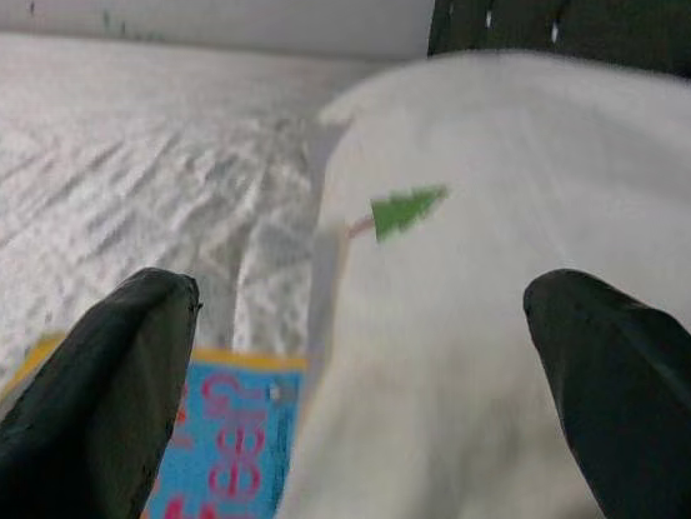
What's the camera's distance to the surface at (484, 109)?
approximately 34.1 cm

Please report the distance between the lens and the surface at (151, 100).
approximately 84.4 cm

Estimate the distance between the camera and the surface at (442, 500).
approximately 17.9 cm

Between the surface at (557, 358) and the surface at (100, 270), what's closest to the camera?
the surface at (557, 358)

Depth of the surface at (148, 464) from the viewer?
approximately 7.7 cm

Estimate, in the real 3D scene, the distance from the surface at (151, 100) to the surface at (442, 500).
approximately 83.5 cm

